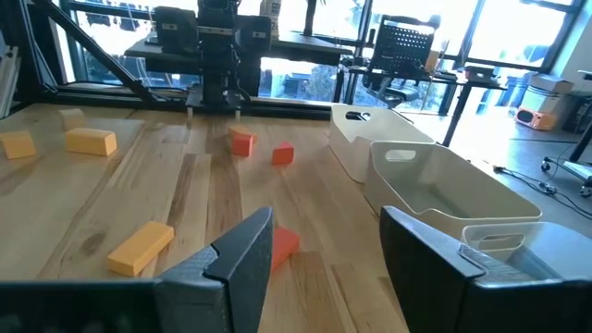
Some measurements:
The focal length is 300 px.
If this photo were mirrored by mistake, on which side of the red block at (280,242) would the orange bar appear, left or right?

right

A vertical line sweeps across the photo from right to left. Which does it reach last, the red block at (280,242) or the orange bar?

the orange bar

